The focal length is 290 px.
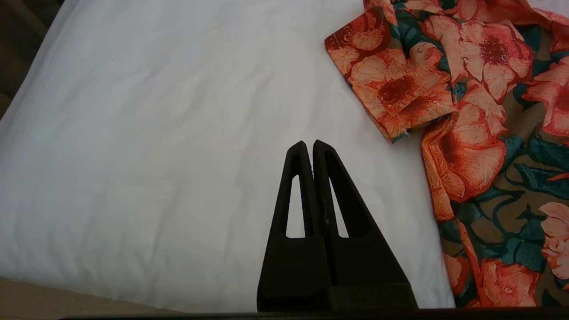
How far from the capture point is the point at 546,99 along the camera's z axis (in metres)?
0.309

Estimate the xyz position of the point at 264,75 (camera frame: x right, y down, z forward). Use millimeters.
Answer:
(-25, -100, 335)

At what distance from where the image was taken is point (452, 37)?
1.056 feet

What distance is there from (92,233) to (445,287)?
334 millimetres

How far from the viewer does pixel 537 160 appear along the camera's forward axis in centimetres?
28.7

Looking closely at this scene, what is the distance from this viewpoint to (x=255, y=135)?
0.303 m

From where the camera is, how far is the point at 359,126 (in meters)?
0.311

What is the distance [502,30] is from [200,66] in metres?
0.362

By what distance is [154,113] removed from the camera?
0.315 metres

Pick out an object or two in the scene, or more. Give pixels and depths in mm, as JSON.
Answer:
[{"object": "shirt", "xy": [480, 89], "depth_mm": 312}]

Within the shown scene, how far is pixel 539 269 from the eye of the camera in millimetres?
254

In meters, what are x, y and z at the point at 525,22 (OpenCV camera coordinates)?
(0.306, -0.178, 0.370)

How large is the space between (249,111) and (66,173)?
19.7cm

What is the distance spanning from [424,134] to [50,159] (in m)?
0.385

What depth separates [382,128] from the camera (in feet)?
0.992
